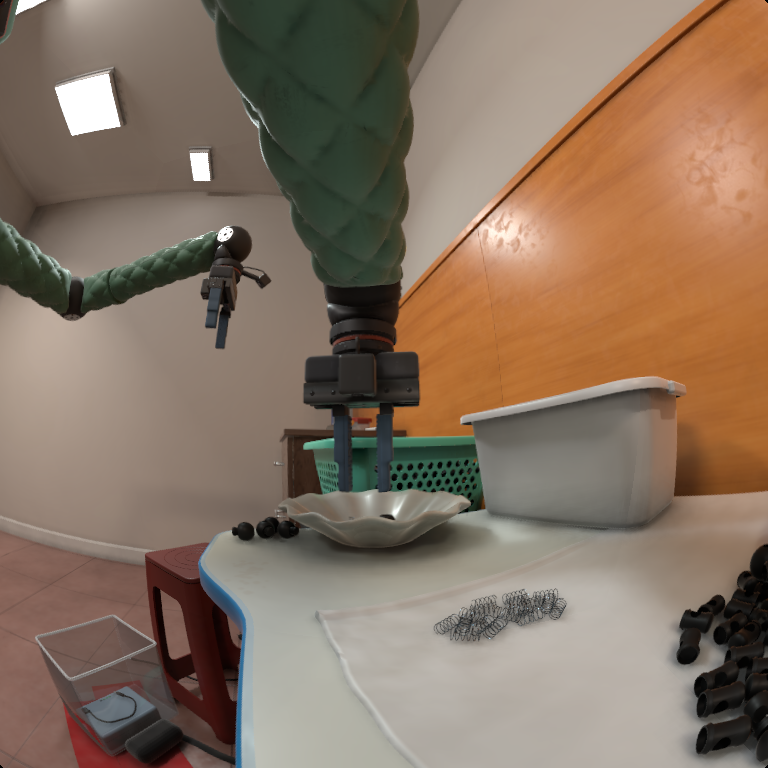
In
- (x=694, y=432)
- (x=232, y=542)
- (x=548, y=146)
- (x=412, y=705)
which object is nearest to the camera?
(x=412, y=705)

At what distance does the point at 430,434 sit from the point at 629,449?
768 mm

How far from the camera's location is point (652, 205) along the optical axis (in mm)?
308

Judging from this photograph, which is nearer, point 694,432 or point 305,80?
point 305,80

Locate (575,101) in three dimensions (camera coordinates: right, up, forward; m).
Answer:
(0.386, 0.569, 0.398)

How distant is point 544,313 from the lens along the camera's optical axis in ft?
1.798

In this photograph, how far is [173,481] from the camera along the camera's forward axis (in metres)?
1.481

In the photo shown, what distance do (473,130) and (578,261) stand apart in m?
0.635

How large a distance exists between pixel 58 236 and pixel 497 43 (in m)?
2.915

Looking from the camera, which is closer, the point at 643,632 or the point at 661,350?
the point at 643,632

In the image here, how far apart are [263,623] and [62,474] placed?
2.197m

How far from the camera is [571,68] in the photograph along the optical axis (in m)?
0.374

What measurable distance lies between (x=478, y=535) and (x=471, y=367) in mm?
551

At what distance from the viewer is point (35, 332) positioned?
4.121ft

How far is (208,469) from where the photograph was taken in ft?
5.142

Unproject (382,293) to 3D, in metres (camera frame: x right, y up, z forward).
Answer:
(-0.002, 0.090, 0.318)

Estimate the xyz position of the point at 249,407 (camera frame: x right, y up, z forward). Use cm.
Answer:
(-75.2, -13.1, 171.7)

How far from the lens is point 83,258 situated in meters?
1.458

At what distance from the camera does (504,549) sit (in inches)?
8.79

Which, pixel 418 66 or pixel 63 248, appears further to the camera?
pixel 63 248

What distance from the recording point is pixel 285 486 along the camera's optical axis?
3.779ft

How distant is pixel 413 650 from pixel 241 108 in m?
2.176

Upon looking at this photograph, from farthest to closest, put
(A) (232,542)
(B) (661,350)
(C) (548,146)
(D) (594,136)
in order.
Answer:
(C) (548,146), (D) (594,136), (B) (661,350), (A) (232,542)
